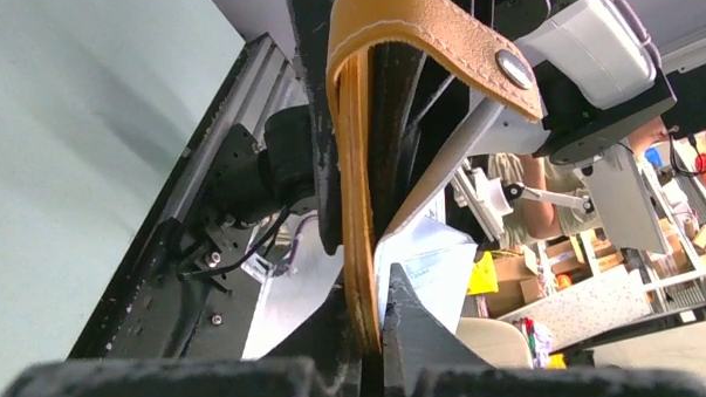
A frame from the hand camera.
how far r the fingers from the orange leather at pixel 356,162
(A) 6.0 centimetres (B) 3.9 centimetres

(A) 6.0 centimetres

